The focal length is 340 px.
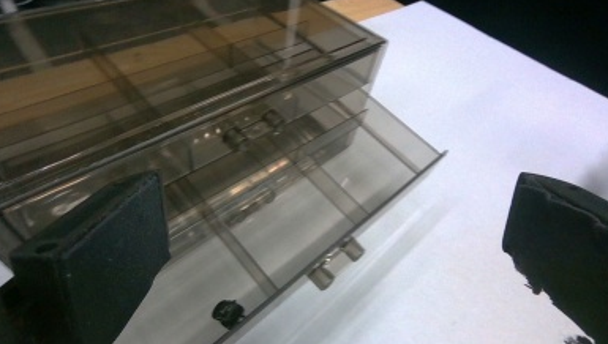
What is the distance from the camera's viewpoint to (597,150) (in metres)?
0.365

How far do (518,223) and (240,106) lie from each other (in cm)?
12.9

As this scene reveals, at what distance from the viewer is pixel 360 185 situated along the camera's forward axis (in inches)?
11.11

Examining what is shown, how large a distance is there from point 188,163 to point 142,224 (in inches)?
3.83

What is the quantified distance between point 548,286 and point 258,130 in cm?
14.2

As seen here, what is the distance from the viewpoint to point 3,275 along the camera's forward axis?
0.195 meters

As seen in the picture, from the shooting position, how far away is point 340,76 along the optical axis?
219 mm

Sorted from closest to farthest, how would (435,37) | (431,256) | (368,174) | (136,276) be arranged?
(136,276)
(431,256)
(368,174)
(435,37)

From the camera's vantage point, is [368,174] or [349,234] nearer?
[349,234]

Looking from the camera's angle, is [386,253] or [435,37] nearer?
[386,253]

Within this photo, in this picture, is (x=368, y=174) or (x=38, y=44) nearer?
(x=38, y=44)

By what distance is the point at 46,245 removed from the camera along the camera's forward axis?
56 millimetres

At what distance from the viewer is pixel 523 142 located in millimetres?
354

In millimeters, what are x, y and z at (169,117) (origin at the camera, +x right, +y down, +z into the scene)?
(-61, -25, 155)

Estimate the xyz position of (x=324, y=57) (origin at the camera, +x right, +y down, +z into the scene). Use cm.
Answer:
(1.3, -7.0, 21.0)

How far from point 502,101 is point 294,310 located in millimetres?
346

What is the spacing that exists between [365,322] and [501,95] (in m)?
0.333

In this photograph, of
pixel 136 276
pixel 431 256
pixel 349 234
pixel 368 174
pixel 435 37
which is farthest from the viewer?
pixel 435 37

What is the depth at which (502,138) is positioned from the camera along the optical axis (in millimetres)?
354

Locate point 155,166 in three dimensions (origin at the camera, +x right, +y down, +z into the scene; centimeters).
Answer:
(-6.8, -0.3, 15.6)

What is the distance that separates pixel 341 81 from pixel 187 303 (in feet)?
0.551

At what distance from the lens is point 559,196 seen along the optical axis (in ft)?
0.233

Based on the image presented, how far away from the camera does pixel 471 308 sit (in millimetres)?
228
